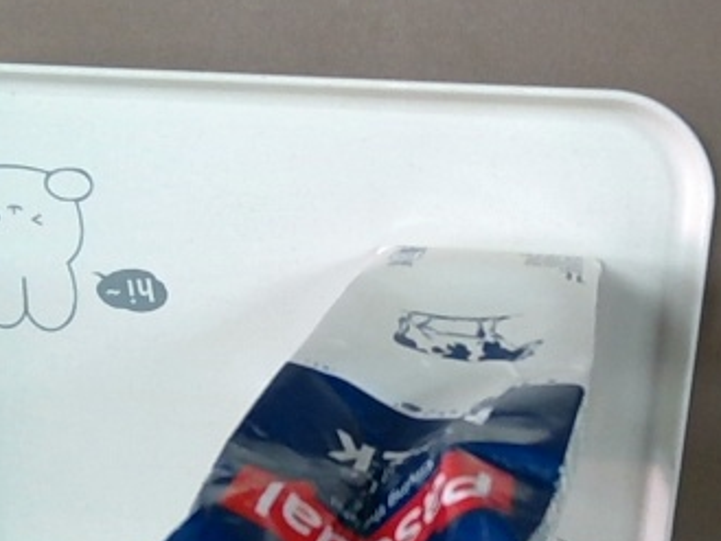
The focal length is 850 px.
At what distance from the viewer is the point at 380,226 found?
0.964 ft

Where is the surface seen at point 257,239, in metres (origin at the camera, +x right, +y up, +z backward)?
(-0.036, 0.010, -0.307)

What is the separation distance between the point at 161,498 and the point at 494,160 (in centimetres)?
18.5

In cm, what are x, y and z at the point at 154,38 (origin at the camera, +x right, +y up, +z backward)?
(-7.1, 8.0, -30.9)

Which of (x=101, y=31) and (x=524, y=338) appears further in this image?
(x=101, y=31)

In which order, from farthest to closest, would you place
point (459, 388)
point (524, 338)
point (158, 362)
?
point (158, 362) → point (524, 338) → point (459, 388)

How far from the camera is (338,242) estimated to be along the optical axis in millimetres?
299

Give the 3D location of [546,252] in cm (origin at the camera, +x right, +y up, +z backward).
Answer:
(6.2, 0.6, -27.7)

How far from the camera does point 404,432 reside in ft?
0.46

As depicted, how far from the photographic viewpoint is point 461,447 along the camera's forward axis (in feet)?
0.40

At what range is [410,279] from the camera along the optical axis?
239 mm

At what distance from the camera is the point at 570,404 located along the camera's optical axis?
146mm

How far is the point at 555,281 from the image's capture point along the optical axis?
244mm

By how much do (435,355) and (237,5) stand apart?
17.3 centimetres

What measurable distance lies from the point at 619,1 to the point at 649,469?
0.15 metres

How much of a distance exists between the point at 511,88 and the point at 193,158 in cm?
11.4

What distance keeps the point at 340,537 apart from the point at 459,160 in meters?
0.19

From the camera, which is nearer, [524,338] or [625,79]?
[524,338]

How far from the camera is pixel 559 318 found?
20.7 centimetres

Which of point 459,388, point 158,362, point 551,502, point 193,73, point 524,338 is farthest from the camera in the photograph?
point 158,362

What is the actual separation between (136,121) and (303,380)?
18.7cm

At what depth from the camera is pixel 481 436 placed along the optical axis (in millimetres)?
129

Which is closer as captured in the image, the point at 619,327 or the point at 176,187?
the point at 619,327
